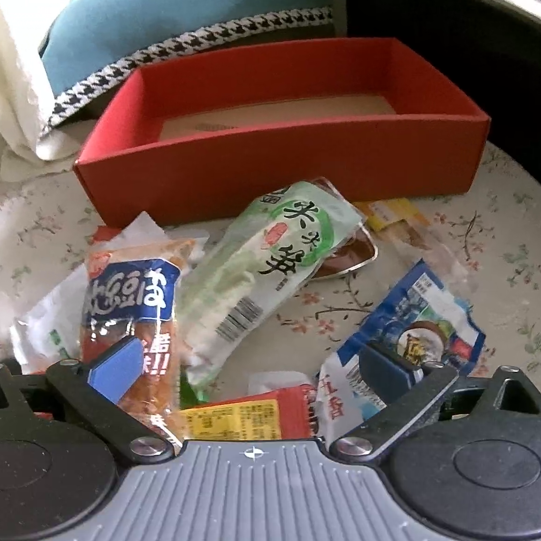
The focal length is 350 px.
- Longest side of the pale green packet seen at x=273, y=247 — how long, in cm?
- 11.6 centimetres
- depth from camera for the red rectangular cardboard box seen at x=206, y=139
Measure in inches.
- 7.8 inches
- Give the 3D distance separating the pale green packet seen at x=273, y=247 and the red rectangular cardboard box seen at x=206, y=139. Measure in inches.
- 3.0 inches
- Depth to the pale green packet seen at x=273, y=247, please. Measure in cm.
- 18.7 centimetres
